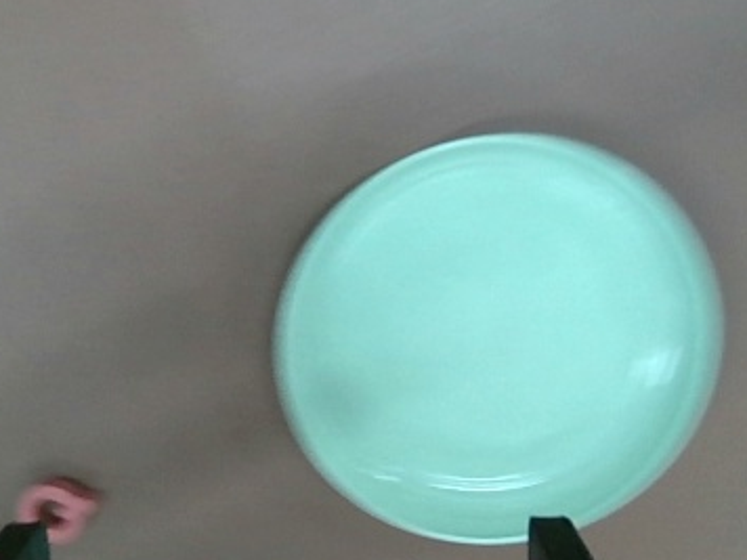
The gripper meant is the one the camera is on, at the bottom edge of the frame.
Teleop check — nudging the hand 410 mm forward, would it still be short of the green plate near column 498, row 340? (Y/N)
N
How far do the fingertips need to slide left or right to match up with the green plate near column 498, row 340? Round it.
0.09 m to the right
